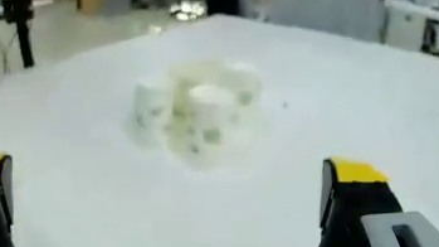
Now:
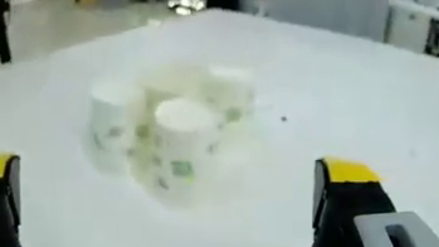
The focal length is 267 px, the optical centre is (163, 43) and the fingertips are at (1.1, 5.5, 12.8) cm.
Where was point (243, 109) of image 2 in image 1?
[250, 107]
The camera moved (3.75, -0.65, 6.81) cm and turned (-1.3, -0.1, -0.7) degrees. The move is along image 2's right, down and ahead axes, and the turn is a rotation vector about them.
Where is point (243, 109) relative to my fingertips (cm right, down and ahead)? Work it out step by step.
In image 1: (250, 107)
Lens distortion: small
Corrected for the turn = (250, 107) rotated by (1.3, 0.1, 0.7) degrees = (249, 102)
Shift in y = 102 - 109 = -7 px, too small to triangulate
Depth by eye ≈ 27.3 cm
Right of the camera ≈ 8.6 cm
Down from the camera ≈ 7.1 cm
From the fingertips = (right, down, depth) - fingertips = (8.6, 7.1, 27.3) - (1.1, 5.5, 12.8) = (7.5, 1.6, 14.5) cm
Between the fingers? no
